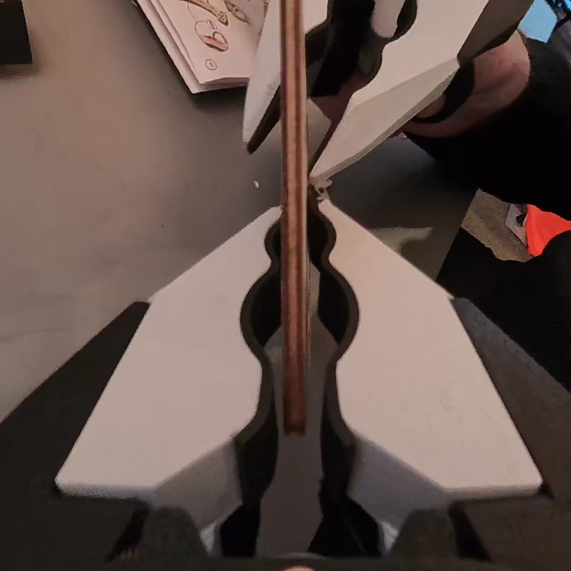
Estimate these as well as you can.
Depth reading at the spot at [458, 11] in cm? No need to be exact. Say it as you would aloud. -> sixteen centimetres
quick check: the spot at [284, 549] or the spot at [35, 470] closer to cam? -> the spot at [35, 470]
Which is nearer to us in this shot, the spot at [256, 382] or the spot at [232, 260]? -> the spot at [256, 382]
